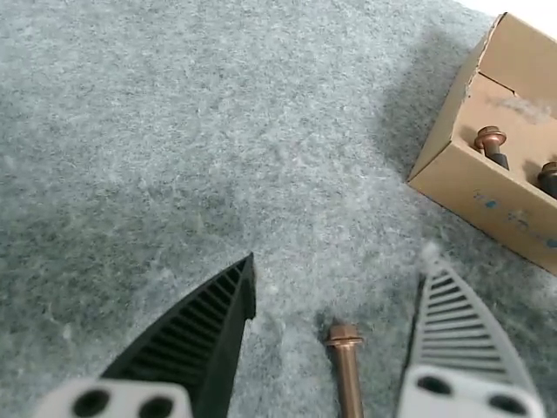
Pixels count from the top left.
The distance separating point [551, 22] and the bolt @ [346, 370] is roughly 0.394 metres.
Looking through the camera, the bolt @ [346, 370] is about 0.189 metres away.
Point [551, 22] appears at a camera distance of 0.377 metres.
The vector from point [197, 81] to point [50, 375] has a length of 0.184 metres.
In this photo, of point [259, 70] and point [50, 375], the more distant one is point [259, 70].
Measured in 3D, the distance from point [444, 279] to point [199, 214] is 0.140 metres.
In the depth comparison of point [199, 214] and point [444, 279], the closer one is point [444, 279].
